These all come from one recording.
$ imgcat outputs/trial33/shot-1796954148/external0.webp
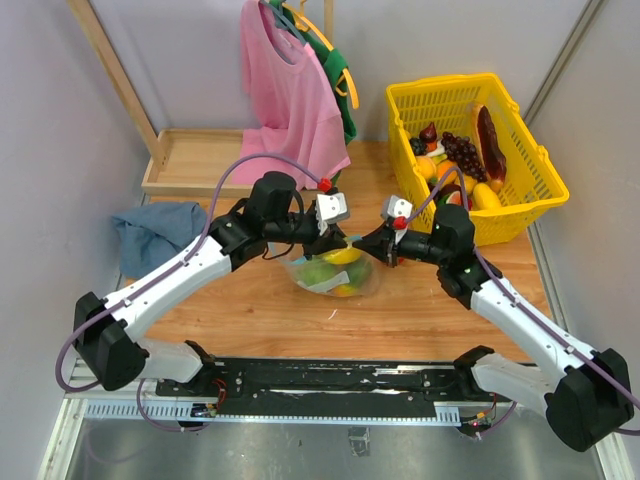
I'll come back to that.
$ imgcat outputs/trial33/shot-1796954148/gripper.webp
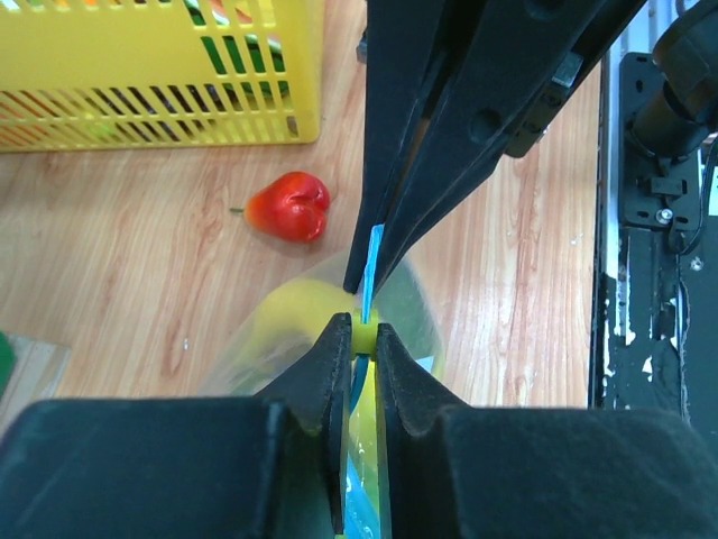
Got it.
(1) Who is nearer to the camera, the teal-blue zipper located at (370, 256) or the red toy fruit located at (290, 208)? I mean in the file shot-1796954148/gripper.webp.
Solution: teal-blue zipper
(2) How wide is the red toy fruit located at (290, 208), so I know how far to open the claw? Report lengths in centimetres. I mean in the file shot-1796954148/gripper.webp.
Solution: 6.6
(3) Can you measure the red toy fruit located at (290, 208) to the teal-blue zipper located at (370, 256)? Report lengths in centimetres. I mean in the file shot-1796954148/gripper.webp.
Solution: 23.8
